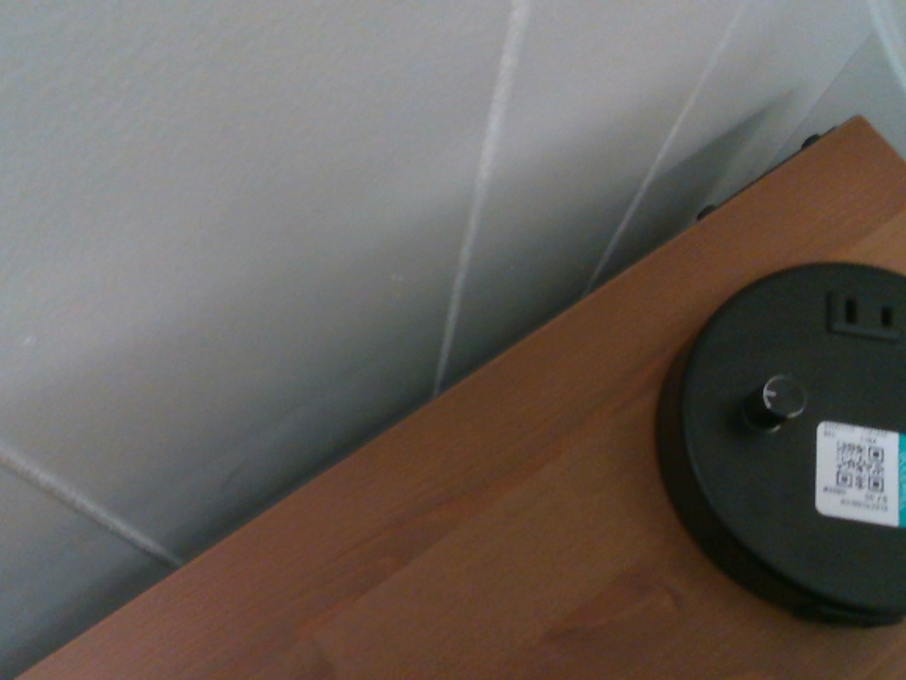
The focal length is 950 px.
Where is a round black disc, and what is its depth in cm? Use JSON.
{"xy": [803, 447], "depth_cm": 30.9}
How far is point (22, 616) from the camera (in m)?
0.350
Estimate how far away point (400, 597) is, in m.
0.310
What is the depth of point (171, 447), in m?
0.311
